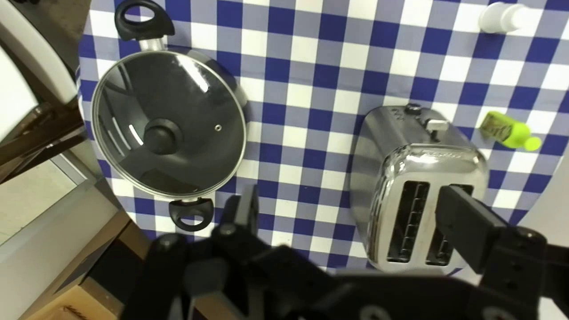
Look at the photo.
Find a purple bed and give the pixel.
I can't see the purple bed here.
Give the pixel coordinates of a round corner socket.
No round corner socket in view, so I can't say.
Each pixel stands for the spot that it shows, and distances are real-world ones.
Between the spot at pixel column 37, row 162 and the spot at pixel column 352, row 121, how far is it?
111.1 cm
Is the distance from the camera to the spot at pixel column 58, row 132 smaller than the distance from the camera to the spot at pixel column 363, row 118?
No
